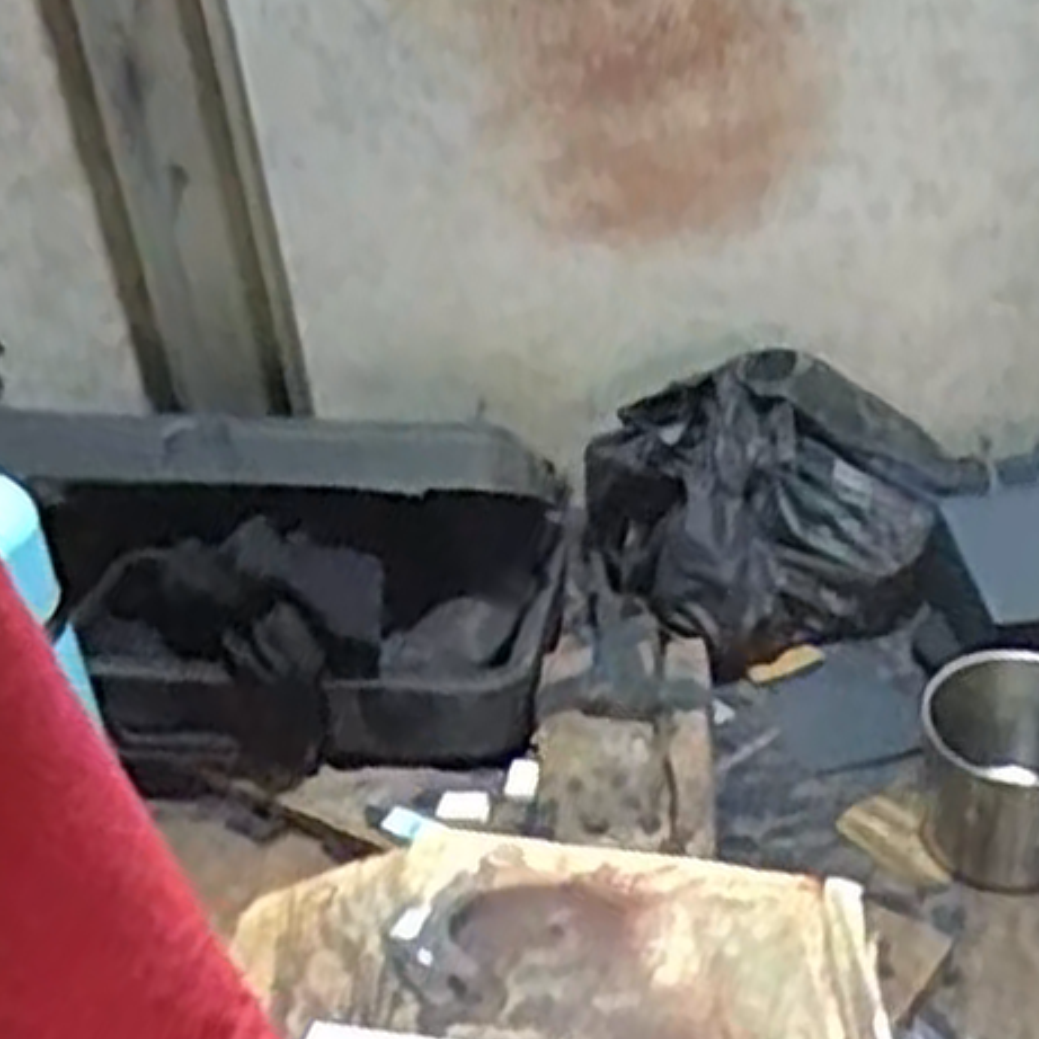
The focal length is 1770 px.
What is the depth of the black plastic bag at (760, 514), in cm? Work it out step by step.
Endpoints: (618, 412), (913, 606)
Physical span ≈ 18.3 cm
Apparent span = √((913 − 618)² + (606 − 412)²) = 353 px
Distance from the camera = focal length × physical span / apparent span = 1770 × 18.3 / 353 = 91.8 cm
